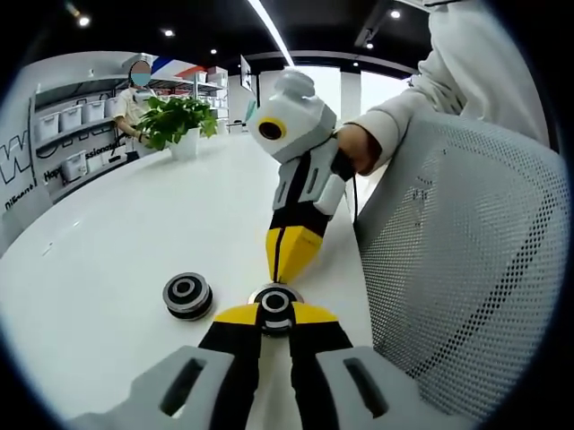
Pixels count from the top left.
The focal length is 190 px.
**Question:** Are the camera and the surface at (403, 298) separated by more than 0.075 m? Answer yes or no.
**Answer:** yes

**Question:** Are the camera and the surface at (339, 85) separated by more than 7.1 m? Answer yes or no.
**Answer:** no

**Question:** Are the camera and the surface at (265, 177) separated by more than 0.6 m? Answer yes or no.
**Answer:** no

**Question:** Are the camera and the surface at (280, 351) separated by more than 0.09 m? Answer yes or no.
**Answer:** yes

